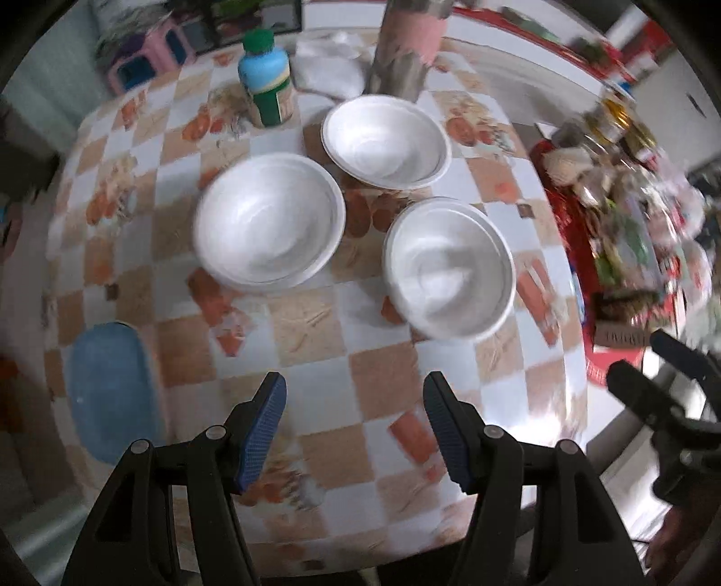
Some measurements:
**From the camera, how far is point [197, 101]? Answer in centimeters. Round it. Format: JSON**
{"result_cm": 26}

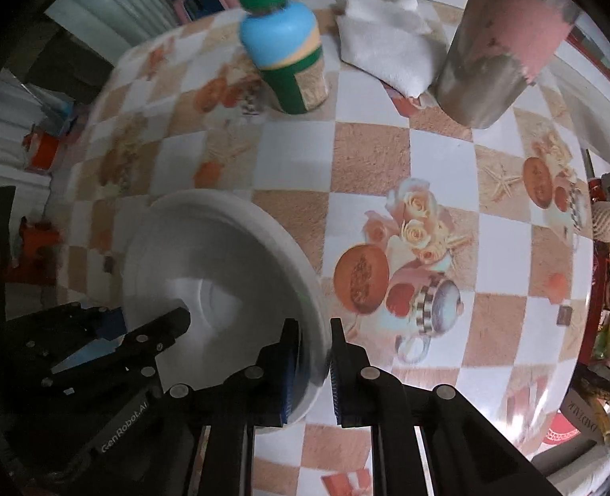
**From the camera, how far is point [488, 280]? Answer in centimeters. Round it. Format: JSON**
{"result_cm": 16}

